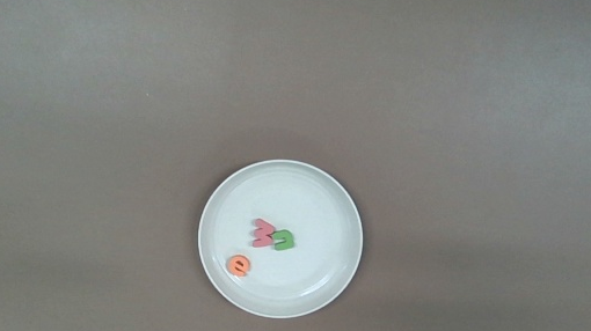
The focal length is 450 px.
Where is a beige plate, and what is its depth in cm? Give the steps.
Pixel: (312, 200)
Edge pixels: (198, 239), (363, 239)
Apparent size = 363 - 198 = 165 px
True size ≈ 20.0 cm
Depth = focal length * true size / apparent size = 450 * 20.0 / 165 = 54.5 cm
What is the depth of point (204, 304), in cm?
58.7
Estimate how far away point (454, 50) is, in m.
0.517
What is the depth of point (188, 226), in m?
0.563
